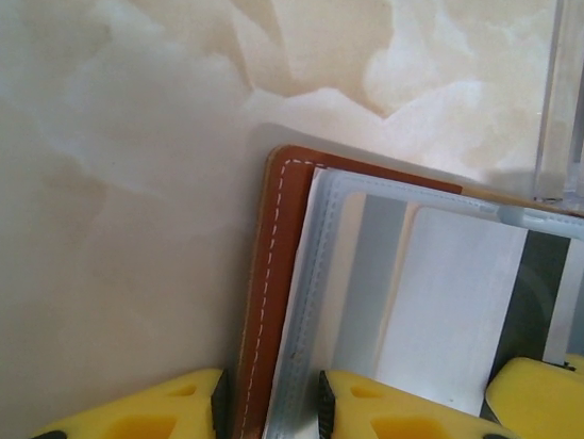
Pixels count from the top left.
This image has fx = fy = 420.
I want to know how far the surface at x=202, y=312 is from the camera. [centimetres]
That's 8.7 cm.
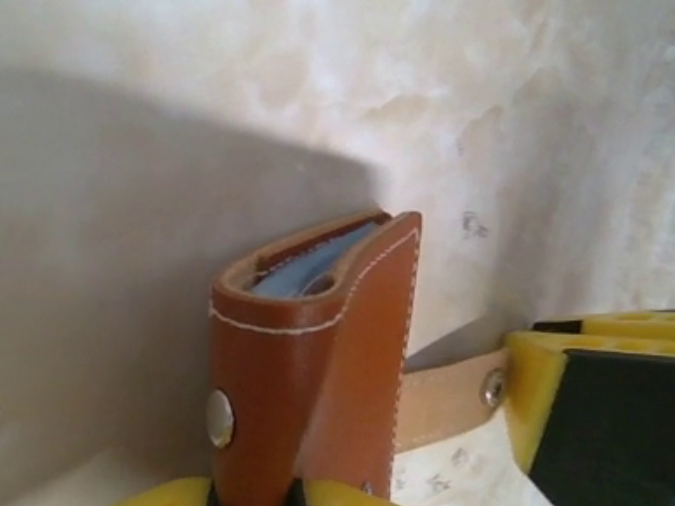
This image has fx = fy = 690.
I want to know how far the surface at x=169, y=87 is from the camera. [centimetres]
That's 9.8 cm.
